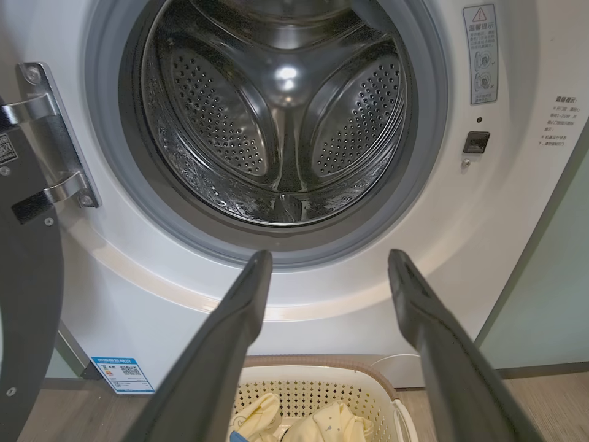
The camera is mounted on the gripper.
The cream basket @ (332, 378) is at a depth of 44.8 centimetres.
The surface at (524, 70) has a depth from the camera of 22.0 centimetres.
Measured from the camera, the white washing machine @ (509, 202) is 28.6 centimetres away.
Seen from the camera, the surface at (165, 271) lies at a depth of 38.4 centimetres.
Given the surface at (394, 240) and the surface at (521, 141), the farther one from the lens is the surface at (394, 240).
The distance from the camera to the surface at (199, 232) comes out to 35.3 centimetres.
